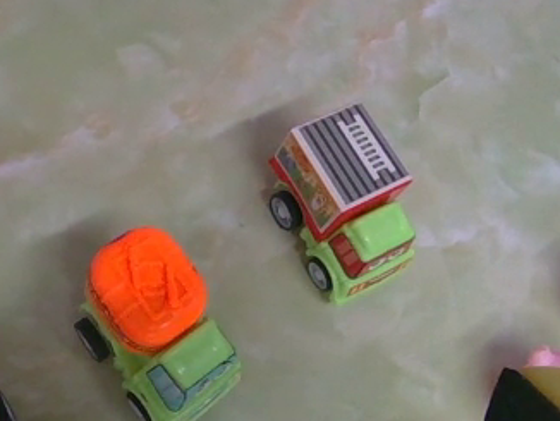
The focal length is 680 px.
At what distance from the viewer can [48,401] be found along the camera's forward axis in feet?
0.606

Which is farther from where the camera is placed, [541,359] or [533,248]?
[533,248]

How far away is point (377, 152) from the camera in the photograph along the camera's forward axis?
0.200 metres

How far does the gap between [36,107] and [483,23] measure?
182 millimetres

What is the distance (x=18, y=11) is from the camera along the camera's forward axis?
0.228m

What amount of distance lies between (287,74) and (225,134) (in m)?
0.036

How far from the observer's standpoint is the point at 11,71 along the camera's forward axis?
0.219 m

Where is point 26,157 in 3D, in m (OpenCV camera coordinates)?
(-0.081, -0.017, 0.209)

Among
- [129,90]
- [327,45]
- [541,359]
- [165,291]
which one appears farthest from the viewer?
[327,45]

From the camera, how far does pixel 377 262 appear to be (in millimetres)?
202

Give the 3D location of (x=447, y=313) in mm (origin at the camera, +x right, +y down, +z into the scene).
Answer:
(53, 32, 227)

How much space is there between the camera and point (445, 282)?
231 millimetres

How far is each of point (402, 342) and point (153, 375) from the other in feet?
0.275

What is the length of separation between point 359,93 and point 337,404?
11.0cm

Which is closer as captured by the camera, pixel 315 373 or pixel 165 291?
pixel 165 291

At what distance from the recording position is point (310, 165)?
194 millimetres

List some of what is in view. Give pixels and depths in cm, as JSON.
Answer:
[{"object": "orange-topped truck", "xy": [155, 327], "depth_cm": 16.6}, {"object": "grey-topped truck", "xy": [342, 196], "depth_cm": 19.1}]

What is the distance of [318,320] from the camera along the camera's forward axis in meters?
0.214
